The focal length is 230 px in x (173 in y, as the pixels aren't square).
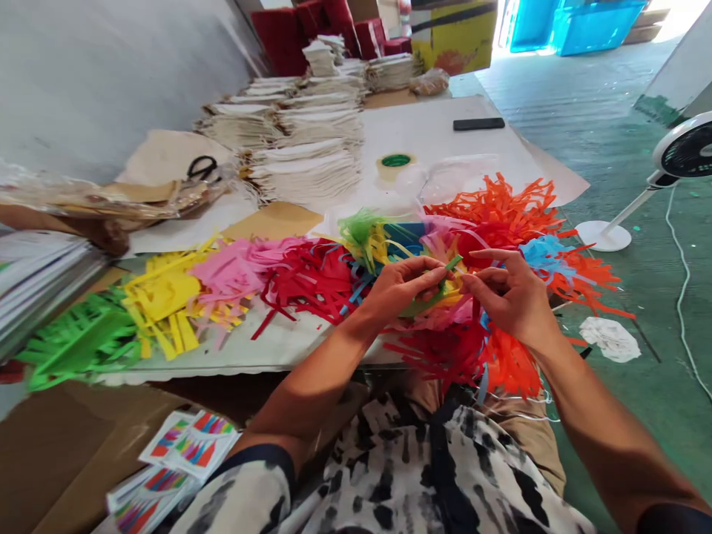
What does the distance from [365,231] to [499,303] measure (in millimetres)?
262

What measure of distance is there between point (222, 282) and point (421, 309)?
1.270ft

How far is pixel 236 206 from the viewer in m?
0.767

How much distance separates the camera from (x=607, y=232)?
43.02 inches

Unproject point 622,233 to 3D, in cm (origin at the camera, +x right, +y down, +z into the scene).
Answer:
(157.5, -26.7, 105.7)

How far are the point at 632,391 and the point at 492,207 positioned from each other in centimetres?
127.9

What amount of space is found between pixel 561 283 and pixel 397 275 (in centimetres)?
27.4

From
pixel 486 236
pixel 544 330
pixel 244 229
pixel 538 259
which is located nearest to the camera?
pixel 544 330

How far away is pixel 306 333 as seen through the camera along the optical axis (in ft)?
1.388

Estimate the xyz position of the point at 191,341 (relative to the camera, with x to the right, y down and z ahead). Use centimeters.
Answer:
(-27.8, 17.4, 49.2)

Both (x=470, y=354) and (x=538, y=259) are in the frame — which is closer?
(x=470, y=354)

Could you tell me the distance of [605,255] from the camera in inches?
43.49

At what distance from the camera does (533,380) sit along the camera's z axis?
25.7 cm

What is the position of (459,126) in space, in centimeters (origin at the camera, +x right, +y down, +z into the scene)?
(34.2, -62.0, 71.7)

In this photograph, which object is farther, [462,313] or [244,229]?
[244,229]

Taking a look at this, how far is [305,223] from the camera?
0.589 meters

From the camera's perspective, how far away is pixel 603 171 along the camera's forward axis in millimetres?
1403

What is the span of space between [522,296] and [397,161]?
603 millimetres

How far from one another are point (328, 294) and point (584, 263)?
454 mm

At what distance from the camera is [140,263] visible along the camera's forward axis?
695 millimetres

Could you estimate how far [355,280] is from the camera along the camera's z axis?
42.7 centimetres

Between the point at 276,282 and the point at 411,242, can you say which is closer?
the point at 411,242

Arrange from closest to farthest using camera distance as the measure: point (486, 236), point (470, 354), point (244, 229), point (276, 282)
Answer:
point (470, 354), point (486, 236), point (276, 282), point (244, 229)
